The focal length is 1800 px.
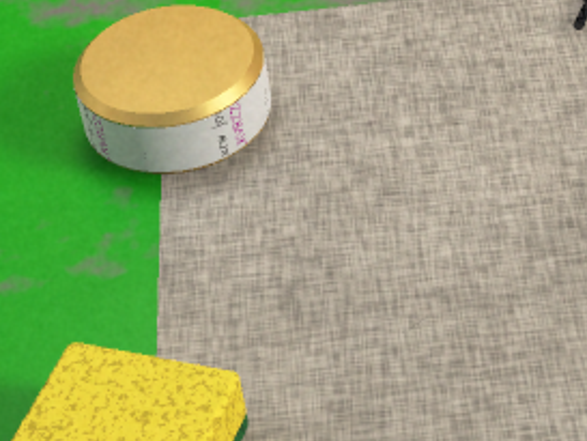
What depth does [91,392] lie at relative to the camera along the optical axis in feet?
2.199

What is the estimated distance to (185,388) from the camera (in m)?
0.666

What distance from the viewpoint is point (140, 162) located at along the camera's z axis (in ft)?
2.599

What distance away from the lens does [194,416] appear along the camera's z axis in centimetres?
65.6

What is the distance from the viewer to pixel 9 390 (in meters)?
0.717

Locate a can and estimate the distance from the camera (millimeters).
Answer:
[173,89], 786 millimeters

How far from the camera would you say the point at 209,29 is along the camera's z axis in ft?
2.675

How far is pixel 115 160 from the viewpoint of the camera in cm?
80.0

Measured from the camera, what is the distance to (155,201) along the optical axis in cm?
78.8
